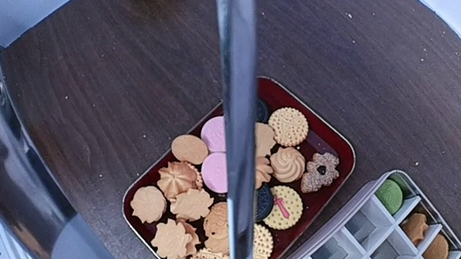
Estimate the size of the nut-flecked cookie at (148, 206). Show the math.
True span ≈ 3.9 cm
Edges: (148, 186), (148, 222)
Span in the image = 222 - 186 = 36 px
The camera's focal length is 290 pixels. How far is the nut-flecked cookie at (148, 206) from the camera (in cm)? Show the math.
Depth = focal length * true span / span in the image = 290 * 3.9 / 36 = 31.4 cm
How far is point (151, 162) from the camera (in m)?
0.34
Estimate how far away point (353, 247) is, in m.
0.26
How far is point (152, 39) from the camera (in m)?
0.40
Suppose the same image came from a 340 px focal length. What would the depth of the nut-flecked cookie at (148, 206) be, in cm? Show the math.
Depth = focal length * true span / span in the image = 340 * 3.9 / 36 = 36.8 cm
